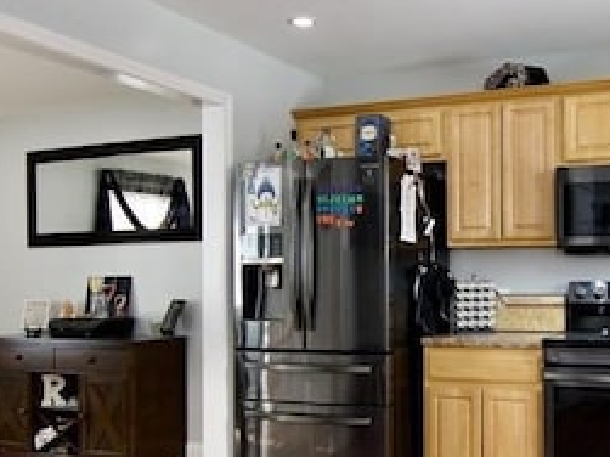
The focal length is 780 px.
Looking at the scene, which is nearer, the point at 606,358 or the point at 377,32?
the point at 606,358

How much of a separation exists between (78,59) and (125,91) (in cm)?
242

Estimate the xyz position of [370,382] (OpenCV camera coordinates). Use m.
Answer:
(0.31, 0.71, 3.56)

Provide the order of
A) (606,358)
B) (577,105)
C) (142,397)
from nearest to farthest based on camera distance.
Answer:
(606,358)
(577,105)
(142,397)

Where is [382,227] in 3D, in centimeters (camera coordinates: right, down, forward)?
(36, 0, 356)

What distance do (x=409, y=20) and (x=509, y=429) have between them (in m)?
2.00

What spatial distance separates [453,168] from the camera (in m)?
4.03

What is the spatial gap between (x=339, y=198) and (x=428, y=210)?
58 centimetres

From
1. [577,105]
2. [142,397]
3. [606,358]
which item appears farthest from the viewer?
[142,397]

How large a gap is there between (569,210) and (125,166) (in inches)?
132

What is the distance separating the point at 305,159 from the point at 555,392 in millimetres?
1603

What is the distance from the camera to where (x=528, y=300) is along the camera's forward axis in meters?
3.95

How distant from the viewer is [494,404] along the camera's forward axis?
3.48 meters

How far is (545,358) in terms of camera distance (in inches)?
131

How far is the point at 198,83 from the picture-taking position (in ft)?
12.9

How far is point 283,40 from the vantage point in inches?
166

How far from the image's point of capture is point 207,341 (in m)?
3.97

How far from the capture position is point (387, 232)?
357 cm

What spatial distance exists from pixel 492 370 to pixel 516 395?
6.2 inches

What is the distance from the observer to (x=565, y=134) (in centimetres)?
374

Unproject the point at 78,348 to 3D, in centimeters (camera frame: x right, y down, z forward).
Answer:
(-136, 76, 514)

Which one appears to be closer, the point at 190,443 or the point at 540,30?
the point at 540,30
